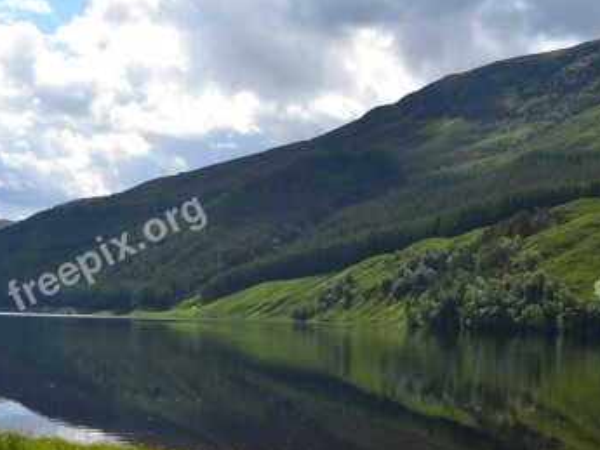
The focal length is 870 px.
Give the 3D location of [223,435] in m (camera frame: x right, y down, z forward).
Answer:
(-4.98, 13.82, 55.79)

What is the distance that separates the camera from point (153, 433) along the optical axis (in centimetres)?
5464

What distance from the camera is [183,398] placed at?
74007mm

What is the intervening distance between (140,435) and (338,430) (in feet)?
45.8

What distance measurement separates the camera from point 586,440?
57530mm

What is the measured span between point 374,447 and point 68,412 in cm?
2396

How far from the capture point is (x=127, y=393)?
76341 millimetres

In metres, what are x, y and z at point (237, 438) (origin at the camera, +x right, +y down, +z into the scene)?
(-3.98, 13.69, 54.49)

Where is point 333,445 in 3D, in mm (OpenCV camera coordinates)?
(1958, 13557, 53041)

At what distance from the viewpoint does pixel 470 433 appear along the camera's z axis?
194ft

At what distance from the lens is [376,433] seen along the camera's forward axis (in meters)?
58.3

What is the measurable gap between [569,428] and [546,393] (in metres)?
20.8

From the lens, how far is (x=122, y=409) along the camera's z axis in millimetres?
66003

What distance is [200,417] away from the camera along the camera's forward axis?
63105mm

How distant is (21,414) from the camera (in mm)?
60444
